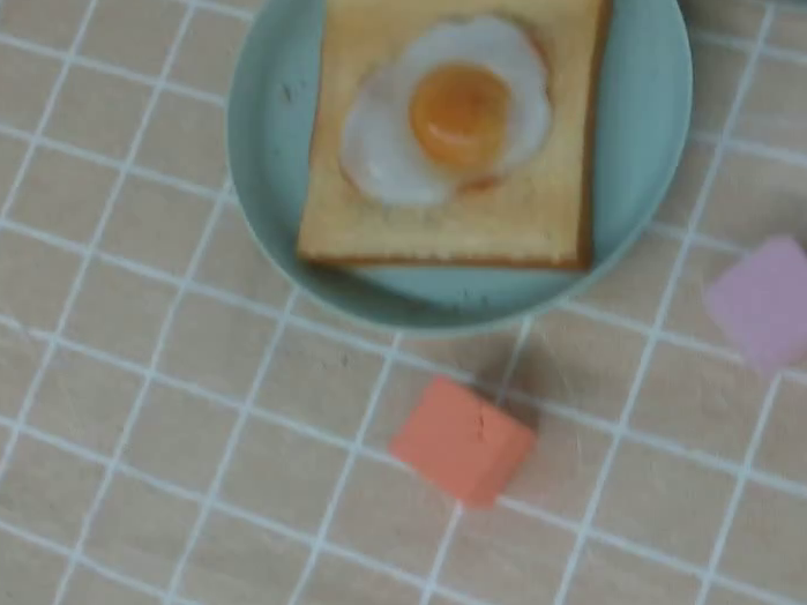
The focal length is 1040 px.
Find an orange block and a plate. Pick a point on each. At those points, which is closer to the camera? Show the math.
Orange block: at (461, 442), depth ≈ 36.8 cm
Plate: at (440, 300), depth ≈ 41.2 cm
Comparison: 36.8 < 41.2
Closer to the camera: orange block
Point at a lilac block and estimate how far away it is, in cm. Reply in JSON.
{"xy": [774, 304], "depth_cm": 35.3}
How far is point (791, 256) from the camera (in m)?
0.355
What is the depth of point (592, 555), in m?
0.385
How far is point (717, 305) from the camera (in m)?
0.357
